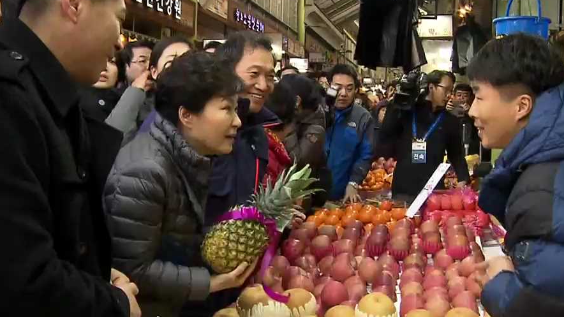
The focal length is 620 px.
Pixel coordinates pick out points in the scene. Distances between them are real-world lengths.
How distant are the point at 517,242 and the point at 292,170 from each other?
1058mm

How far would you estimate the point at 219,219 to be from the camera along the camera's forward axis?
225 centimetres

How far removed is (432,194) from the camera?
3.97 meters

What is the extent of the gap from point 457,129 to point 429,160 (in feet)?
1.10

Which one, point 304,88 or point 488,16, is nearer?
point 304,88

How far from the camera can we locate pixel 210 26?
525 inches

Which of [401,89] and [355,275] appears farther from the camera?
[401,89]

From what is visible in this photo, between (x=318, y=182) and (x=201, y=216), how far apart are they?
86.4 inches

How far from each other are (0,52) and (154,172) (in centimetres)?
62

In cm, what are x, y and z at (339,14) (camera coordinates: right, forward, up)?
(214, 2294, 538)

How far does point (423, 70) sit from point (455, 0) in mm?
1613

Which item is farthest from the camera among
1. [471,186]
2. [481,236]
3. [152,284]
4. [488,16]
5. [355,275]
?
[488,16]

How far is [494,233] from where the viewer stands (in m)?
3.33

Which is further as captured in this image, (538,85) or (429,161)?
(429,161)

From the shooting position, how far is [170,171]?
1.84 meters

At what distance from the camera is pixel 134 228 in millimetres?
1736

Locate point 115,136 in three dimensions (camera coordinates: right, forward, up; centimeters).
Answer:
(-40, 147, 5)

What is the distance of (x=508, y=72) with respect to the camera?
1.79 metres

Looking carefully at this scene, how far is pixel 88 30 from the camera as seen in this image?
136cm

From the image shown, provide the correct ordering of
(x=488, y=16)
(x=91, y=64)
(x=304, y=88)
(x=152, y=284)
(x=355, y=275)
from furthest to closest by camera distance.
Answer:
(x=488, y=16) → (x=304, y=88) → (x=355, y=275) → (x=152, y=284) → (x=91, y=64)

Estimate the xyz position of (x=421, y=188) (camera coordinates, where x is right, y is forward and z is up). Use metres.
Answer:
(1.03, 4.56, -0.22)

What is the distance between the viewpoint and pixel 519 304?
5.11 feet

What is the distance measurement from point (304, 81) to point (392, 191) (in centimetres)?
126
